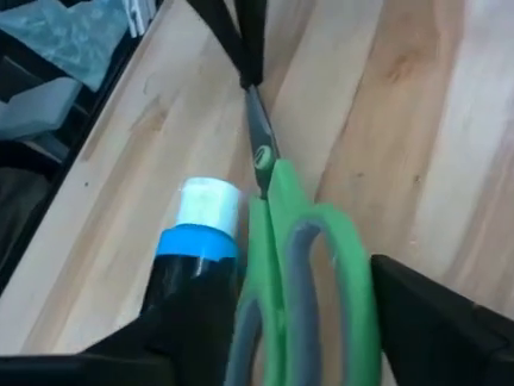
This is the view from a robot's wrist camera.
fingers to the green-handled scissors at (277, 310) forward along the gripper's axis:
0.011 m
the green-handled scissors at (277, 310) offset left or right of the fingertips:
Left by 0.009 m
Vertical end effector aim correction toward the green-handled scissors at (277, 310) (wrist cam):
Down
